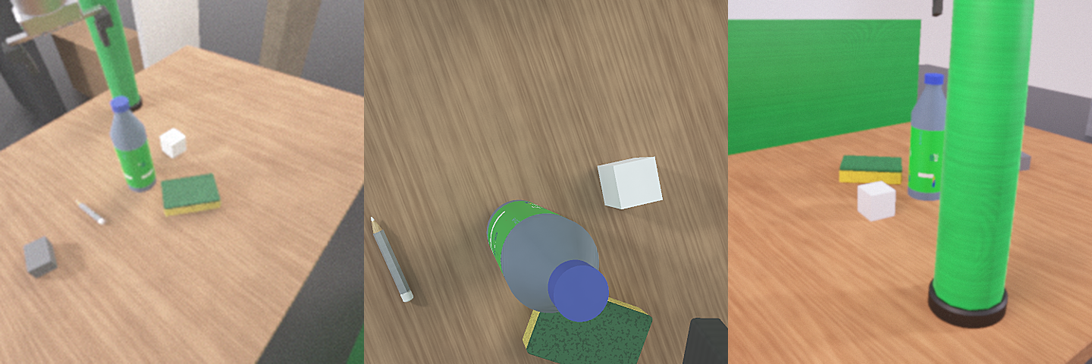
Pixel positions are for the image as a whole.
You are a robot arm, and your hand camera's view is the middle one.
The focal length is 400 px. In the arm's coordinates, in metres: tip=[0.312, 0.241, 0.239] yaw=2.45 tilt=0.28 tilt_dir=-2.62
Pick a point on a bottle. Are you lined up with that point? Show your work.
Bottle: at (545, 260)
Going straight down, the gripper lands at: (473, 220)
Gap right in the picture ≈ 0.033 m
Gap up in the picture ≈ -0.001 m
Picture right, in the arm's axes = (cos(yaw), sin(yaw)) = (cos(2.45), sin(2.45)) = (-0.770, 0.638)
Picture up, in the arm's axes = (-sin(yaw), cos(yaw)) = (-0.638, -0.770)
Move = gap right · picture right + gap up · picture up = 0.033 · (-0.770, 0.638) + (-0.001) · (-0.638, -0.770) = (-0.025, 0.022) m
New position = tip + move = (0.312, 0.241) + (-0.025, 0.022) = (0.287, 0.263) m
Distance to move = √((-0.025)² + 0.022²) = 0.033 m
Lined up (within 0.02 m)? 0.033 ≥ 0.02, so no
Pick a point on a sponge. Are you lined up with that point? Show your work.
Sponge: at (589, 337)
Going straight down, the gripper lands at: (473, 220)
Gap right in the picture ≈ 0.114 m
Gap up in the picture ≈ -0.113 m
Picture right, in the arm's axes = (cos(yaw), sin(yaw)) = (cos(2.45), sin(2.45)) = (-0.770, 0.638)
Picture up, in the arm's axes = (-sin(yaw), cos(yaw)) = (-0.638, -0.770)
Move = gap right · picture right + gap up · picture up = 0.114 · (-0.770, 0.638) + (-0.113) · (-0.638, -0.770) = (-0.016, 0.160) m
New position = tip + move = (0.312, 0.241) + (-0.016, 0.160) = (0.296, 0.401) m
Distance to move = √((-0.016)² + 0.160²) = 0.161 m
Lined up (within 0.02 m)? 0.161 ≥ 0.02, so no
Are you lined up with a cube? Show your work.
Cube: at (630, 182)
Going straight down, the gripper lands at: (473, 220)
Gap right in the picture ≈ 0.146 m
Gap up in the picture ≈ 0.042 m
Picture right, in the arm's axes = (cos(yaw), sin(yaw)) = (cos(2.45), sin(2.45)) = (-0.770, 0.638)
Picture up, in the arm's axes = (-sin(yaw), cos(yaw)) = (-0.638, -0.770)
Move = gap right · picture right + gap up · picture up = 0.146 · (-0.770, 0.638) + 0.042 · (-0.638, -0.770) = (-0.139, 0.061) m
New position = tip + move = (0.312, 0.241) + (-0.139, 0.061) = (0.173, 0.302) m
Distance to move = √((-0.139)² + 0.061²) = 0.152 m
Lined up (within 0.02 m)? 0.152 ≥ 0.02, so no
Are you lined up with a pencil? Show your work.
Pencil: at (391, 261)
Going straight down, the gripper lands at: (473, 220)
Gap right in the picture ≈ -0.080 m
Gap up in the picture ≈ -0.040 m
Picture right, in the arm's axes = (cos(yaw), sin(yaw)) = (cos(2.45), sin(2.45)) = (-0.770, 0.638)
Picture up, in the arm's axes = (-sin(yaw), cos(yaw)) = (-0.638, -0.770)
Move = gap right · picture right + gap up · picture up = -0.080 · (-0.770, 0.638) + (-0.040) · (-0.638, -0.770) = (0.087, -0.020) m
New position = tip + move = (0.312, 0.241) + (0.087, -0.020) = (0.399, 0.221) m
Distance to move = √(0.087² + (-0.020)²) = 0.089 m
Lined up (within 0.02 m)? 0.089 ≥ 0.02, so no
